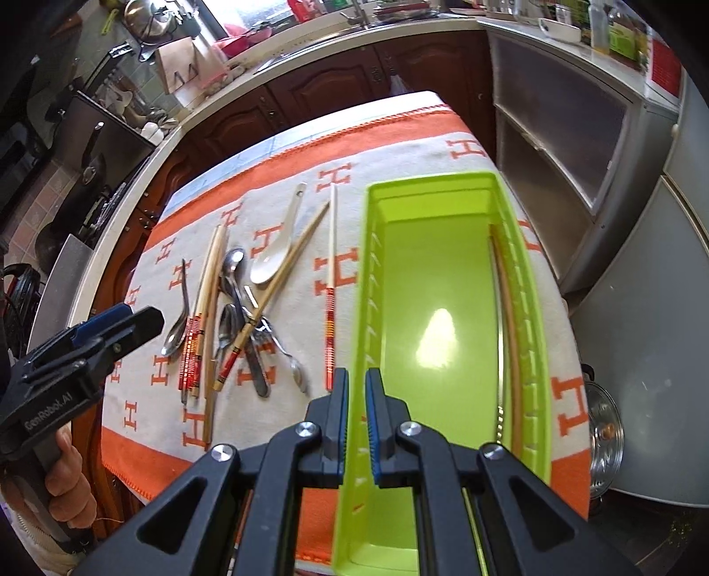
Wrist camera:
depth of pixel (317, 468)
(Unit: cm) Leave out the unit.
=> 6.7
Say which is nearer to the lens: pixel (156, 441) or pixel (305, 409).
=> pixel (305, 409)
dist pixel (317, 468) to pixel (394, 141)? (Unit: cm) Leave out the unit.
=> 37.7
depth of pixel (208, 409)
(Unit: cm) Leave out the unit.
=> 22.8
which one closer to camera, pixel (394, 141) or pixel (265, 92)?
=> pixel (394, 141)
Can you tell how far pixel (488, 250) is from the camera? (Unit: cm) Leave out the unit.
=> 20.8
how far is it pixel (208, 409) to pixel (488, 250)
(Unit: cm) Leave out the unit.
=> 30.1
